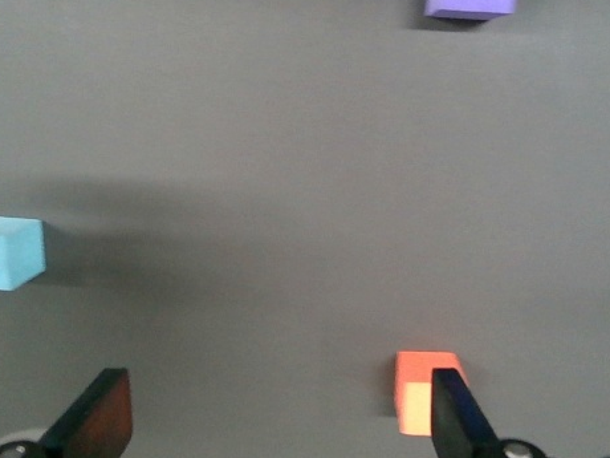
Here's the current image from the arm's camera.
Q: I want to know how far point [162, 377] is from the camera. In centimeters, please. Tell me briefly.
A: The depth of point [162, 377] is 61.0 cm.
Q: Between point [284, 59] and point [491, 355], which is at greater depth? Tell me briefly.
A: Seen from the camera, of point [284, 59] and point [491, 355] the further one is point [491, 355].
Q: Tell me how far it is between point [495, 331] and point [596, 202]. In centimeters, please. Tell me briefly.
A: Between point [495, 331] and point [596, 202], the distance is 17.2 cm.
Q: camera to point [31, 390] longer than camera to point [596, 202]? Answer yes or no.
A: Yes
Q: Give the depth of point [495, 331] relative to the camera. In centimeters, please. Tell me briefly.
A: The range from the camera to point [495, 331] is 57.1 cm.
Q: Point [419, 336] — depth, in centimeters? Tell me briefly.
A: The estimated depth of point [419, 336] from the camera is 57.7 cm.
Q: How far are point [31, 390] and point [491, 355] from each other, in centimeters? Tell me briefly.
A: The actual distance between point [31, 390] and point [491, 355] is close to 54.5 cm.
